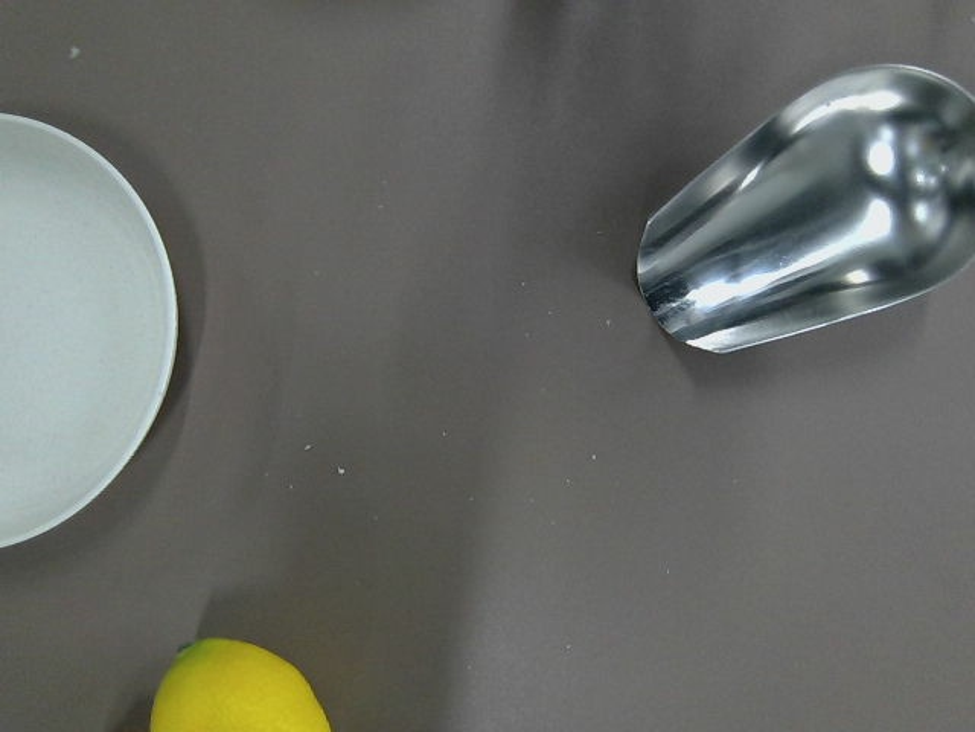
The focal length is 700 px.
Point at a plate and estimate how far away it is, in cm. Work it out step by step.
Position in the image: (61, 397)
Edge pixels: (89, 147), (89, 502)
Apparent size = 502 - 147 = 355 px
Physical size ~ 16.1 cm
Distance = focal length * physical size / apparent size = 700 * 16.1 / 355 = 31.7 cm
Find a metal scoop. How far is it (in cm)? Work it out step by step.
Position in the image: (808, 206)
Edge pixels: (780, 110), (847, 320)
Apparent size = sqrt((847 - 780)**2 + (320 - 110)**2) = 220 px
Physical size ~ 9.5 cm
Distance = focal length * physical size / apparent size = 700 * 9.5 / 220 = 30.2 cm
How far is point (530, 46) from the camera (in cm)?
33.9
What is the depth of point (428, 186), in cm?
33.7
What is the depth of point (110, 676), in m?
0.332
